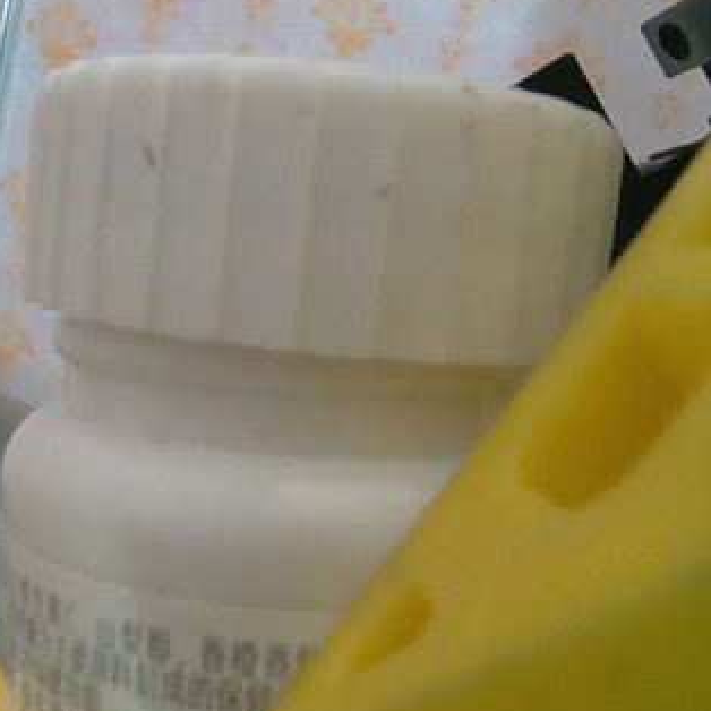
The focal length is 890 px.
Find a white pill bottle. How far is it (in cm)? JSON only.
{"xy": [306, 266], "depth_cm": 5.0}
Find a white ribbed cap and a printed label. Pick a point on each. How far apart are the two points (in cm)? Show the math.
White ribbed cap: pixel (250, 200), depth ≈ 4.9 cm
Printed label: pixel (134, 698), depth ≈ 5.3 cm
Offset in the image plane ≈ 3.0 cm
Depth offset = 5.3 − 4.9 = 0.4 cm
Straight-line distance = √(offset in the image plane² + depth offset²) = √(3.0² + 0.4²) = 3.0 cm
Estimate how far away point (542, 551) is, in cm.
3.7
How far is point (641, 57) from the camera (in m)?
0.562
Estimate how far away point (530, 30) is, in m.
0.576
